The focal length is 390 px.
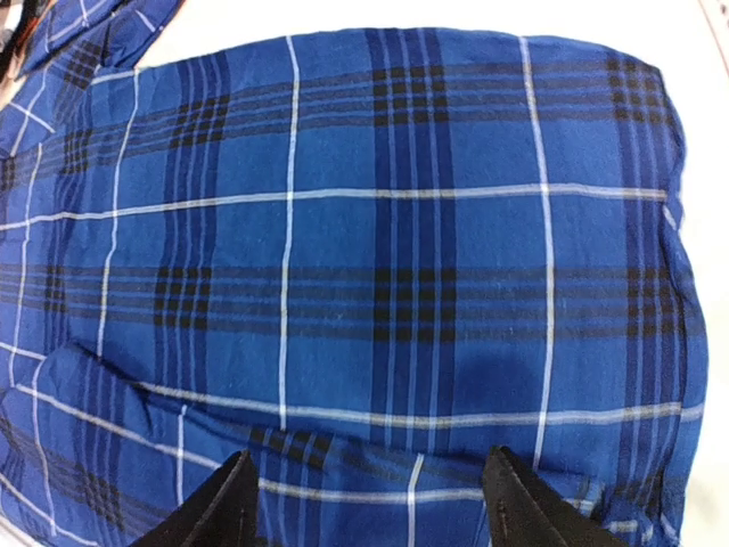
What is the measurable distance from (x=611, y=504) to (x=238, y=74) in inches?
12.23

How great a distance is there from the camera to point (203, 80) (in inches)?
8.37

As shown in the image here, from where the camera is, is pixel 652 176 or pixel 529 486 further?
pixel 652 176

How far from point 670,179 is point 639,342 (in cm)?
8.3

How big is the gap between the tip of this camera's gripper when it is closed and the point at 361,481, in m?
0.081

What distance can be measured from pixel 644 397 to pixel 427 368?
109 millimetres

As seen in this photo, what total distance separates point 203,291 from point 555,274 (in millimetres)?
175

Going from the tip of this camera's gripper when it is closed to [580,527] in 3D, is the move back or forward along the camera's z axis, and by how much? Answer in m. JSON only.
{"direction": "back", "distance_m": 0.040}

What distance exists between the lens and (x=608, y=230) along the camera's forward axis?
6.24 inches

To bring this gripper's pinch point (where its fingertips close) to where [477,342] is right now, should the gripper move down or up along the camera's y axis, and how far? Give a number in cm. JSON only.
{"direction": "up", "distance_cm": 2.1}

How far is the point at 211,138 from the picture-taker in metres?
0.205

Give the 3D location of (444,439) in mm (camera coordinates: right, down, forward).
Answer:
(36, 76, 164)

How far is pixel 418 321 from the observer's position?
6.82 inches

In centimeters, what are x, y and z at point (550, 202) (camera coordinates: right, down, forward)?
(8.6, -3.3, 16.6)

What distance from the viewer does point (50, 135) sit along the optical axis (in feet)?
0.802

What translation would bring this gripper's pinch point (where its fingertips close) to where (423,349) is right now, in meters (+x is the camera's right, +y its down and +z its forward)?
(0.024, -0.018, 0.078)

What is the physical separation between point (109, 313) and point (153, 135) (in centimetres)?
11.7

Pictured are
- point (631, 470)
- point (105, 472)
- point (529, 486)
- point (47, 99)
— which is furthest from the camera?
point (47, 99)

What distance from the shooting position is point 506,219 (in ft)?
0.559

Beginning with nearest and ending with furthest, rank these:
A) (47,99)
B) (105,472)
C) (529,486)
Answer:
(529,486)
(105,472)
(47,99)

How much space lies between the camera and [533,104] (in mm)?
173

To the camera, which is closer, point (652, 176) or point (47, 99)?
point (652, 176)

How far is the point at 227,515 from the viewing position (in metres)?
0.071

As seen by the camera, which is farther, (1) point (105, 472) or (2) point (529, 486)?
(1) point (105, 472)

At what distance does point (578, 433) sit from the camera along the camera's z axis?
151 millimetres

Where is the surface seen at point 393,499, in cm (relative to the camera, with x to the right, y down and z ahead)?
(1.2, 10.4, 15.7)

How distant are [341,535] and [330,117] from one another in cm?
21.0
